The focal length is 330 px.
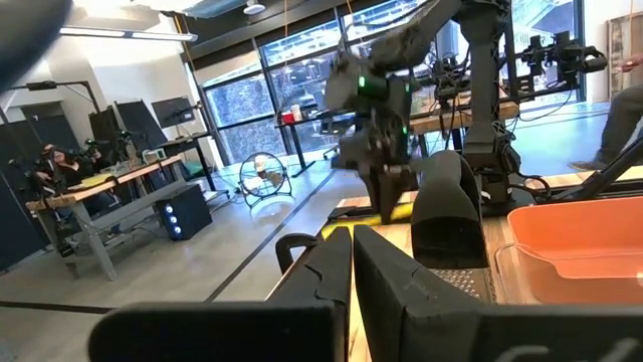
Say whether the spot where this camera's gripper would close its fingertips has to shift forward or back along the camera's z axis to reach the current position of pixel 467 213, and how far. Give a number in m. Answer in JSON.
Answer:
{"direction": "forward", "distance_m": 0.130}

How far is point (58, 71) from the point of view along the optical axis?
149.11 inches

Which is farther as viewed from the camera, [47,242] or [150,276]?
[47,242]

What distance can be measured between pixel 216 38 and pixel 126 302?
4014mm

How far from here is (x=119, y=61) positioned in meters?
4.287

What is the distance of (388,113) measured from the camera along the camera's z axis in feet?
1.488

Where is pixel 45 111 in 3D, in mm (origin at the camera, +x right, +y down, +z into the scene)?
(-3223, -848, 3732)

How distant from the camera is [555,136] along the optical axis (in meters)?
3.185

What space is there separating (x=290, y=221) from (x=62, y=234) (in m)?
2.311

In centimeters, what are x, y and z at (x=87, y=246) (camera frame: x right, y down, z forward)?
(-244.7, 65.0, 334.4)

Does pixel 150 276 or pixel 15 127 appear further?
pixel 15 127

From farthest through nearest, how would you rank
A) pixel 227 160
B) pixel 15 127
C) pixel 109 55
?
1. pixel 227 160
2. pixel 109 55
3. pixel 15 127

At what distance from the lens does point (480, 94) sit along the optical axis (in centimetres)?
61.6

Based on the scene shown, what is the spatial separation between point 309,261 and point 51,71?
16.446 ft

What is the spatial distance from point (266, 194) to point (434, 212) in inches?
155.70

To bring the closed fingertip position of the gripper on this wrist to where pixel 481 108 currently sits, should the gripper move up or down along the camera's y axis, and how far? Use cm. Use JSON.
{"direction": "up", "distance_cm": 16.5}

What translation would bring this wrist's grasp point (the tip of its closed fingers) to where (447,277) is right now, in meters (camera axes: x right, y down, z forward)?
(0.088, 0.054, 0.147)

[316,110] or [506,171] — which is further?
[316,110]

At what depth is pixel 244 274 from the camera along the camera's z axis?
2.473 m

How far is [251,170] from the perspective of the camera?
165.34 inches

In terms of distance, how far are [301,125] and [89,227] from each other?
9.645 ft

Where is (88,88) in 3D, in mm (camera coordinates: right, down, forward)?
(-2872, -1165, 3940)

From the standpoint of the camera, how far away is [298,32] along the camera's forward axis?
4.669 metres

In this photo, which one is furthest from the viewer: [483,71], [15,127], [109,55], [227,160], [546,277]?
[227,160]

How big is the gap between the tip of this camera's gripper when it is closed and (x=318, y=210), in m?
3.213

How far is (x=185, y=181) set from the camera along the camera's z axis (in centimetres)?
392.7

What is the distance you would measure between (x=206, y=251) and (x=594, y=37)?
4610 mm
